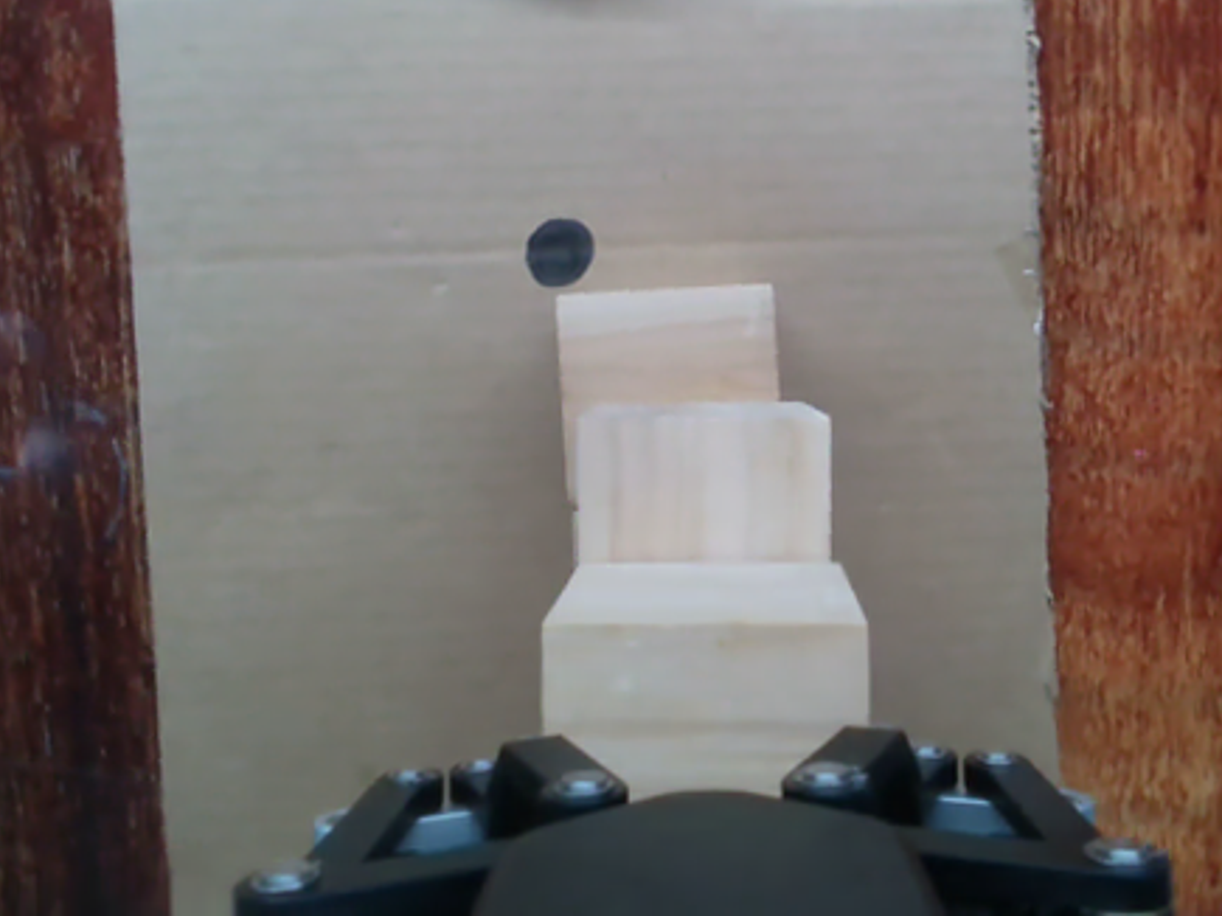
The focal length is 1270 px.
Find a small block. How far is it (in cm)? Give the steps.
Position in the image: (703, 476)
Endpoints: (576, 484), (829, 481)
Span in the image = sqrt((829 - 576)^2 + (484 - 481)^2) = 253 px
True span ≈ 5.8 cm
Depth = focal length * true span / span in the image = 1270 * 5.8 / 253 = 29.1 cm
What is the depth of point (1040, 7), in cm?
41.6
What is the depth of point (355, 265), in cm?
40.2
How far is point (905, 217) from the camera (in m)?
0.41
